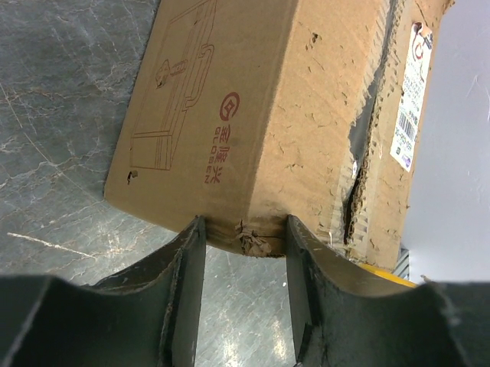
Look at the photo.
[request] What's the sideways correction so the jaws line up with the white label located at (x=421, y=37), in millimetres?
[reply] Right: 142 mm.
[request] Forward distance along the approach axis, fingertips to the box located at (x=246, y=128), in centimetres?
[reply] 2.6 cm.
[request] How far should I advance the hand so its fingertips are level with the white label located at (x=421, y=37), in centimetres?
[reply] 16.2 cm.
